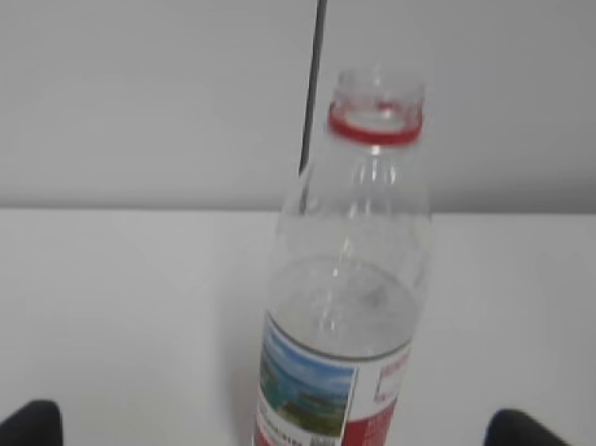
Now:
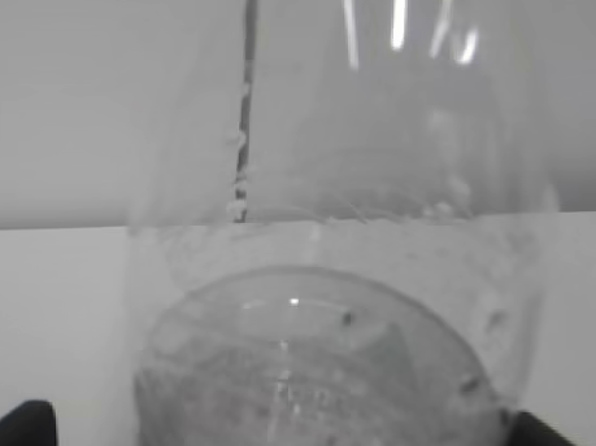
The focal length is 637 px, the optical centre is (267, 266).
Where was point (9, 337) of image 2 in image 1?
[149, 284]
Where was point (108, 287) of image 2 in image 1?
[209, 253]
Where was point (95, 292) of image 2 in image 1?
[201, 256]
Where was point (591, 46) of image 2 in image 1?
[586, 79]
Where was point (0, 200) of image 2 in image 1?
[131, 185]
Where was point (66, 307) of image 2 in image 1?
[183, 266]
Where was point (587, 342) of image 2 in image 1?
[546, 309]
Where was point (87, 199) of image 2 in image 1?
[191, 185]
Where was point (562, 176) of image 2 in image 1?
[563, 178]
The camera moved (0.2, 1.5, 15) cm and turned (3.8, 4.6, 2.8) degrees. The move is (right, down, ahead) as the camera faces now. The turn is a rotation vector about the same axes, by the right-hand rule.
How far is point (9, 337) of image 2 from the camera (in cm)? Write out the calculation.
Same point in image 1: (149, 284)
Lens distortion: small
With the camera's turn undone = (149, 284) rotated by (-3.8, -4.6, -2.8) degrees = (97, 334)
Disparity in x = 97 - 9 = 88 px
Pixels from centre = 97 - 267 = -170 px
Depth = (focal length * move right - pixels from centre * move ahead) / disparity = (637 * 0.2 - (-170) * 15) / 88 = (127.4 - (-2550)) / 88 = 2677.4 / 88 = 30.4 cm
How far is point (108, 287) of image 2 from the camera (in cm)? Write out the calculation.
Same point in image 1: (209, 253)
Lens distortion: small
With the camera's turn undone = (209, 253) rotated by (-3.8, -4.6, -2.8) degrees = (157, 300)
Disparity in x = 157 - 108 = 49 px
Pixels from centre = 157 - 267 = -110 px
Depth = (focal length * move right - pixels from centre * move ahead) / disparity = (637 * 0.2 - (-110) * 15) / 49 = (127.4 - (-1650)) / 49 = 1777.4 / 49 = 36.3 cm
